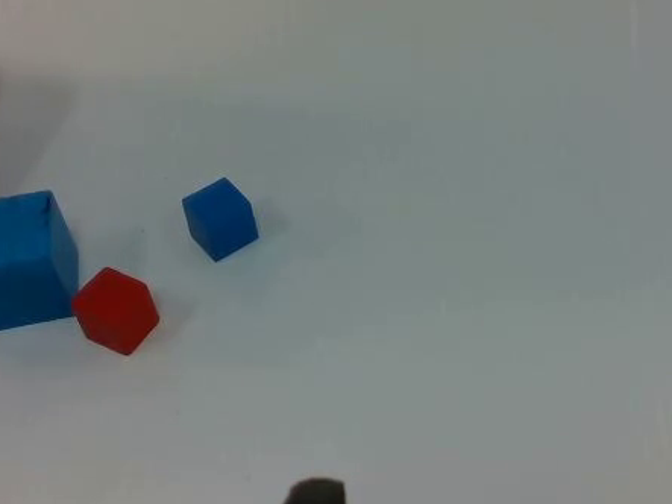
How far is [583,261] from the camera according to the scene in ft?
1.661

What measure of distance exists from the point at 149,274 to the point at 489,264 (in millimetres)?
191

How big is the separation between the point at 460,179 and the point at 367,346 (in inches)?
5.37

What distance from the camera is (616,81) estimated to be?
0.611 metres

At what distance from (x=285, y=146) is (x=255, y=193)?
0.146ft

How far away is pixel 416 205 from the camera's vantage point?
547 mm

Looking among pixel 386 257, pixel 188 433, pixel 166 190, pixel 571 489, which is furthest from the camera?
pixel 166 190

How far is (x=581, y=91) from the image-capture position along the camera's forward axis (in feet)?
1.988

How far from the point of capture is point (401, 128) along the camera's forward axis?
1.953 ft

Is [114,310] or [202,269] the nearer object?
[114,310]

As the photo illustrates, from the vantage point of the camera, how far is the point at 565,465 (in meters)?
0.422

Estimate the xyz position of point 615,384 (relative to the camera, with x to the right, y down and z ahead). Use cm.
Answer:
(13.8, 6.6, 45.0)

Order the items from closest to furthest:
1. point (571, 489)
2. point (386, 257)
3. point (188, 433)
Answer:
point (571, 489) < point (188, 433) < point (386, 257)

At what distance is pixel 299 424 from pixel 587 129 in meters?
0.272

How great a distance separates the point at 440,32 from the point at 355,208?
183 mm

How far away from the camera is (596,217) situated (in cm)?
52.8

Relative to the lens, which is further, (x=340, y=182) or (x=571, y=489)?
(x=340, y=182)

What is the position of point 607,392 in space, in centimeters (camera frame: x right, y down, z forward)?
(13.3, 6.9, 44.7)

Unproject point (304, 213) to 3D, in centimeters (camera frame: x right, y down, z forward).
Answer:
(-1.9, -2.3, 55.0)

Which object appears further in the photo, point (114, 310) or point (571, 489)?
point (114, 310)

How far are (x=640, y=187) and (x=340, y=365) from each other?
21.4 centimetres

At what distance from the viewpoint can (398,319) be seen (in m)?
0.489

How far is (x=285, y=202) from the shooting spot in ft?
1.830
